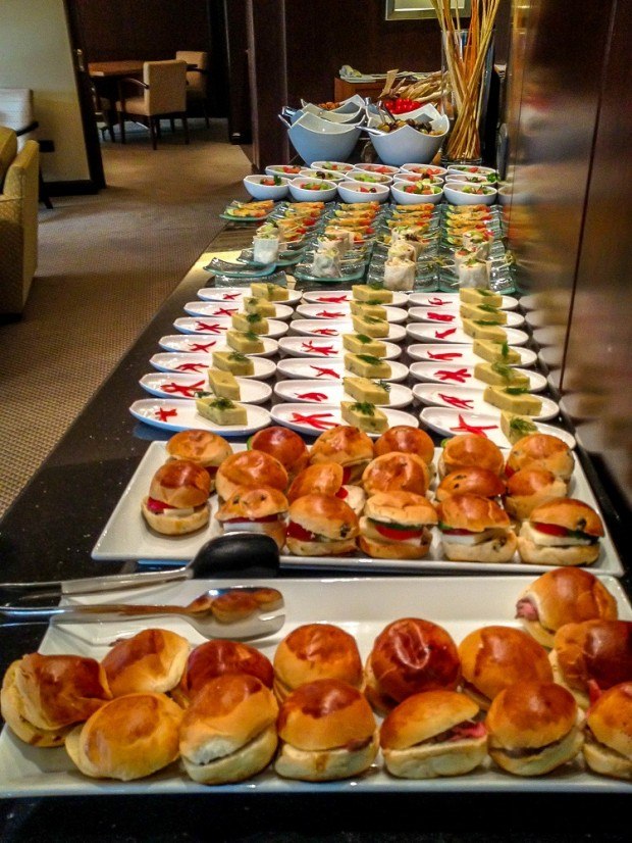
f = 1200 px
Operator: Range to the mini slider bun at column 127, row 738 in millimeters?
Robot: Roughly 813 millimetres.
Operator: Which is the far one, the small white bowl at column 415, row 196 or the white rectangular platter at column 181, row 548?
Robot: The farther one is the small white bowl.
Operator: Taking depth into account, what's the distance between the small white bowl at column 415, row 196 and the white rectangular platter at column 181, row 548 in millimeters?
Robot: About 1166 millimetres, straight-line.
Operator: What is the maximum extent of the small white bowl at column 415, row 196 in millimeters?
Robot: I make the small white bowl at column 415, row 196 about 90 millimetres.
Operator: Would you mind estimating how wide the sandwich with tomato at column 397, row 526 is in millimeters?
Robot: About 66 millimetres across.
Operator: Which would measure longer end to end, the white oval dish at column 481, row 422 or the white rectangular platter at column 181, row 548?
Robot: Going with the white rectangular platter.
